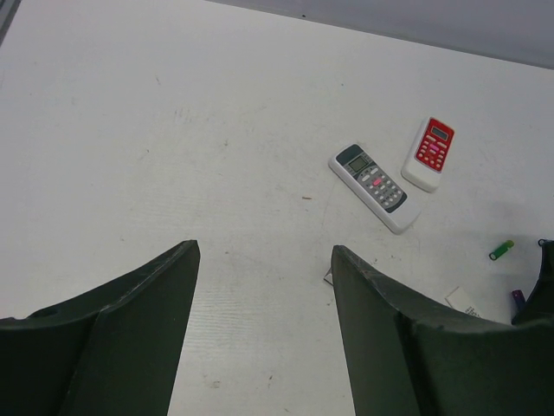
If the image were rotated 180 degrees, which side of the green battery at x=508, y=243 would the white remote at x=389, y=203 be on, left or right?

right

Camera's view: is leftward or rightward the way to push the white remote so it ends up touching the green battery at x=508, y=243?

rightward

